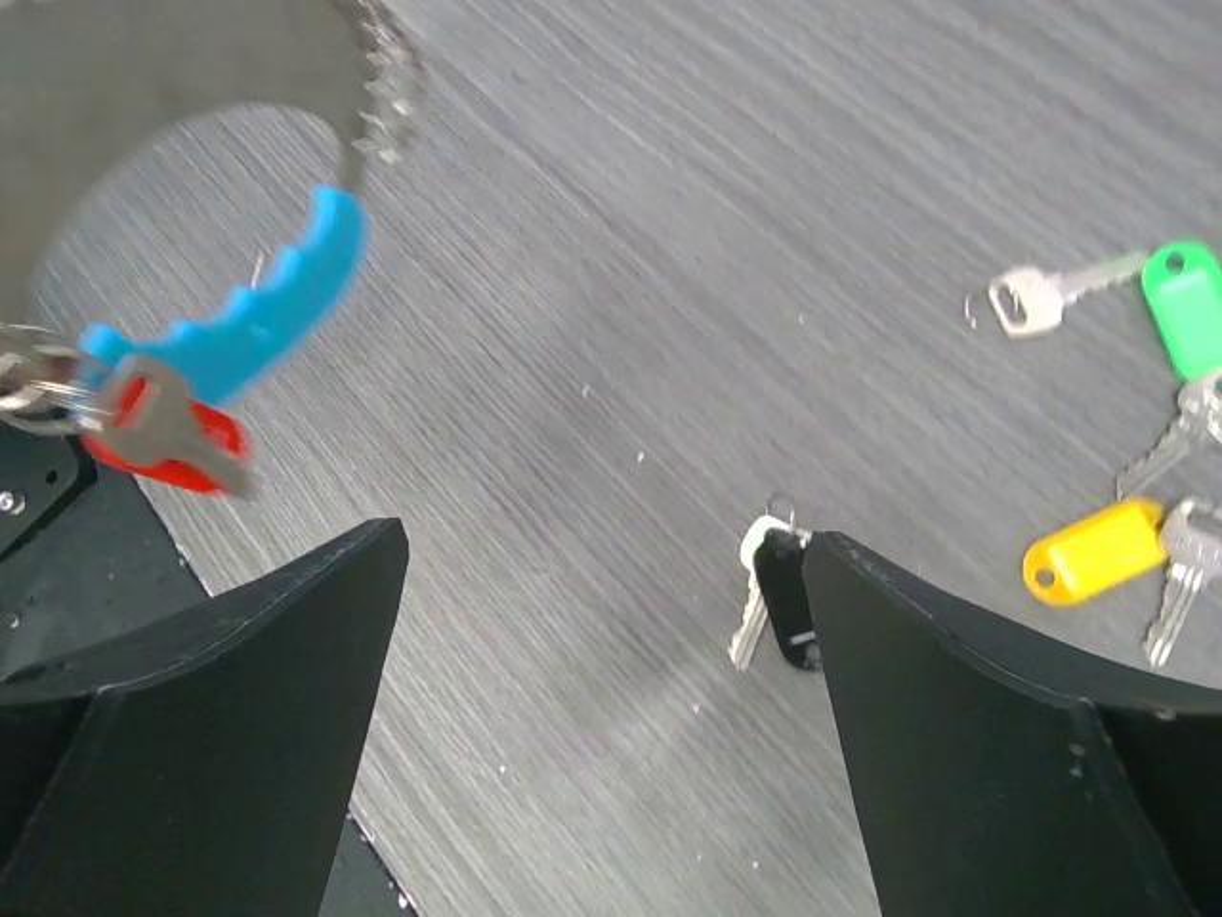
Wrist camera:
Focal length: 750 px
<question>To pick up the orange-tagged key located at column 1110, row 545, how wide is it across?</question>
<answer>2.2 centimetres</answer>
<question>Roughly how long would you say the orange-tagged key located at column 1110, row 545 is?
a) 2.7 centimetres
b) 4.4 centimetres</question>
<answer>b) 4.4 centimetres</answer>
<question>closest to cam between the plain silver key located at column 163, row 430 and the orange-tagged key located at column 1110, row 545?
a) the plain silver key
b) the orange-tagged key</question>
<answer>a) the plain silver key</answer>
